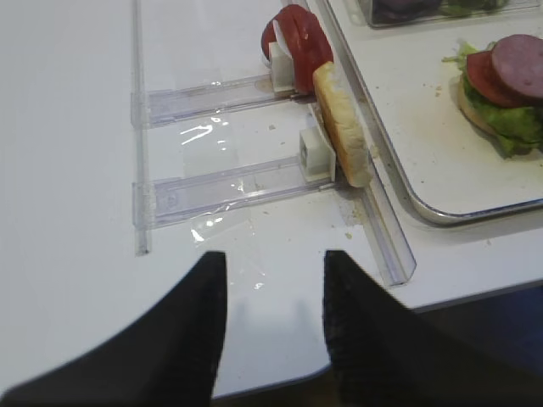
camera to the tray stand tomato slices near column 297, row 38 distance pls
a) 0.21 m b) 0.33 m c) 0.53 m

b) 0.33 m

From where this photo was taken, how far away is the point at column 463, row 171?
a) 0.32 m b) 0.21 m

a) 0.32 m

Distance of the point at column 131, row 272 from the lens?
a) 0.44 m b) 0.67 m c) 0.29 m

c) 0.29 m

